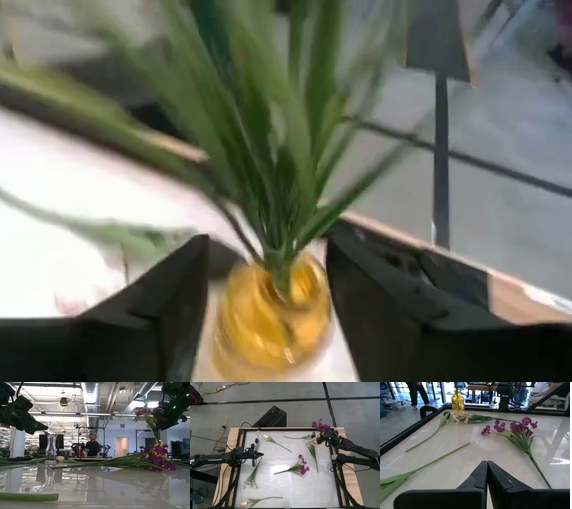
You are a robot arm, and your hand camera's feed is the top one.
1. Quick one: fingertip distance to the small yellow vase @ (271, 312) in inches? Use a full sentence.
The gap from the gripper tips to the small yellow vase @ (271, 312) is around 2.5 in.
